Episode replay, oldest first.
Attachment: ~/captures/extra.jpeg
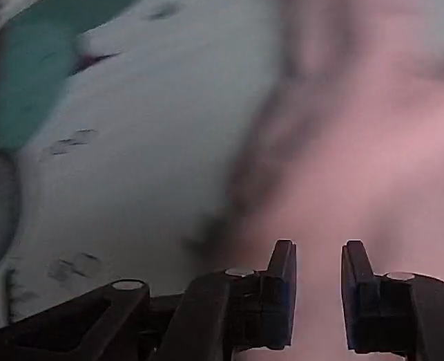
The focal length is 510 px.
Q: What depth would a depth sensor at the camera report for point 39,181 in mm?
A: About 324 mm.
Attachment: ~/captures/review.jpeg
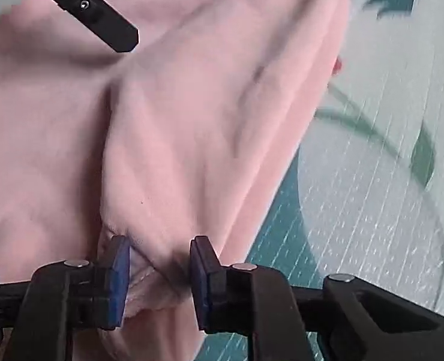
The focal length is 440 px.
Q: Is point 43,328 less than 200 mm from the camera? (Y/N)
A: Y.
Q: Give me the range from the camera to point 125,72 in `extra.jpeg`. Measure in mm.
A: About 364 mm.
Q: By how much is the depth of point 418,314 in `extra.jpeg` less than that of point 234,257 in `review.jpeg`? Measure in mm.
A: 92 mm.
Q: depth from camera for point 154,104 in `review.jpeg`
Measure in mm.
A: About 208 mm.
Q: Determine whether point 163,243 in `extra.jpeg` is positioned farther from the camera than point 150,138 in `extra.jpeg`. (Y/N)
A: N.
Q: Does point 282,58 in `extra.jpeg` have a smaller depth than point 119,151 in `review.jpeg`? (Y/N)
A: N.
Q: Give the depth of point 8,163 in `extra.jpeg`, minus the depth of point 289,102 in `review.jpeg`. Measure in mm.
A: 115 mm.
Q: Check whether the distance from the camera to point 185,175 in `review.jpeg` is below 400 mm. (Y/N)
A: Y.
